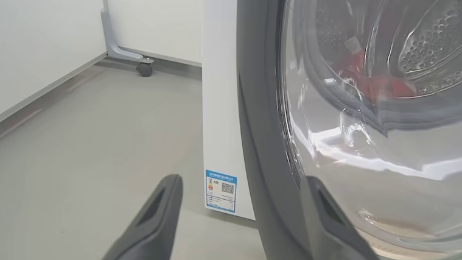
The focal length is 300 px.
[request] Edge to edge, how wide is the small blue label at (221,190)? Tell me briefly.
[reply] Approximately 61 mm.
[request] Estimate depth: the small blue label at (221,190). Tell me briefly.
[reply] Its depth is about 584 mm.
